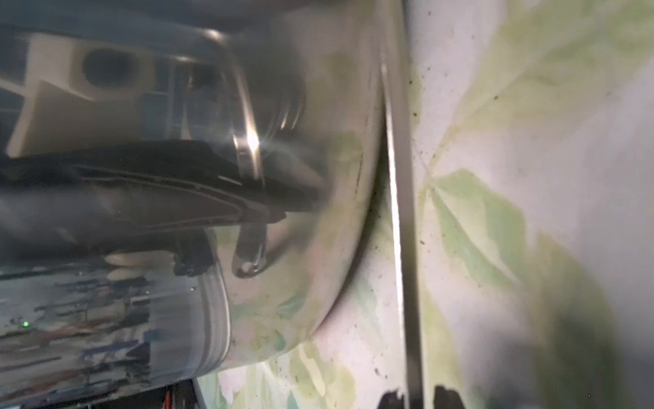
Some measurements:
Report the depth difference of the surface at (3,354) with respect to the surface at (574,254).

I'd say 0.036 meters.

Range to the surface at (458,330)?

Maybe 0.104 meters.

Judging from the image, how far is the surface at (458,330) from the surface at (3,354)?

I get 0.106 meters.

